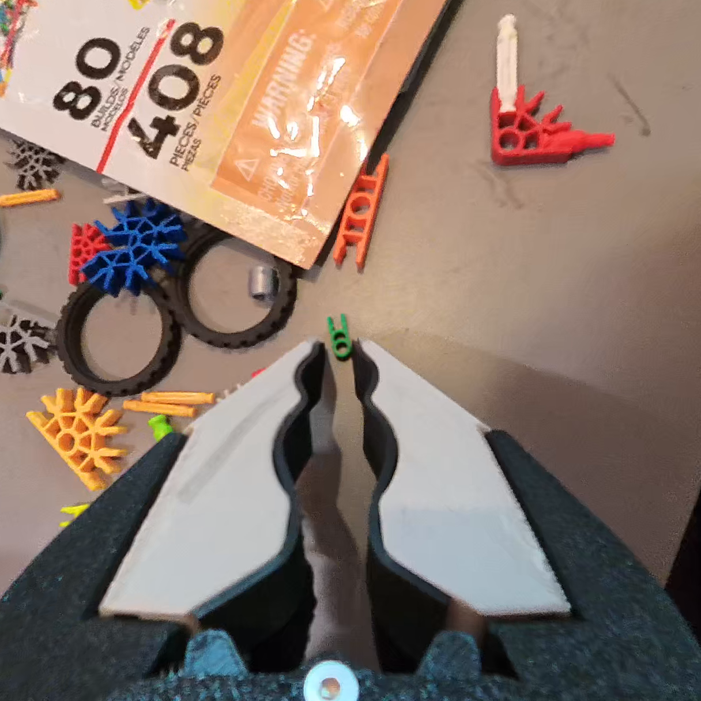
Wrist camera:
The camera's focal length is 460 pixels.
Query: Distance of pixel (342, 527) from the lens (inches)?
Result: 5.6 inches
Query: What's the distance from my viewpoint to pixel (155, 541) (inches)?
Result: 2.7 inches
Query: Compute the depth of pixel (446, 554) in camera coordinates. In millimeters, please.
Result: 68 millimeters
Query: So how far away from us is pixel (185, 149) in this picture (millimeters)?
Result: 161 millimeters
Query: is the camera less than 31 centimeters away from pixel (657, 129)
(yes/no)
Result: Yes
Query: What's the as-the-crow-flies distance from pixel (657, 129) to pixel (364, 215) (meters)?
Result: 0.096 meters
